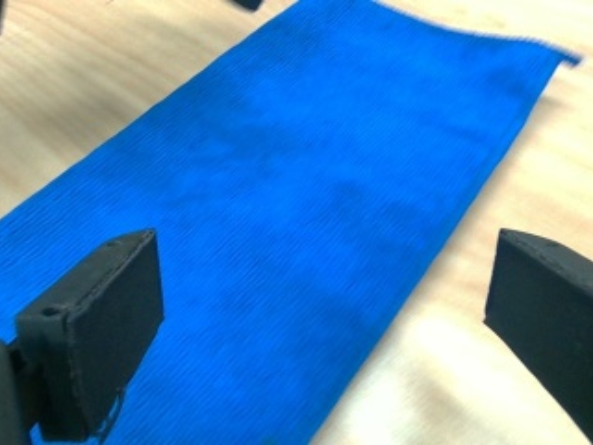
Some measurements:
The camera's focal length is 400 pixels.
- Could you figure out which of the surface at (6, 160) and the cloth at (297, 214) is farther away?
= surface at (6, 160)
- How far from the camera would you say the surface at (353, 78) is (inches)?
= 8
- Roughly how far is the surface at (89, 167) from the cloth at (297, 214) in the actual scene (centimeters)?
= 10
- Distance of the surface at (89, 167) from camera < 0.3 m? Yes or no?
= Yes
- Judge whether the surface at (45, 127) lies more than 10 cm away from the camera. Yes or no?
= Yes
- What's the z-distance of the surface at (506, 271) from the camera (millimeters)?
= 89
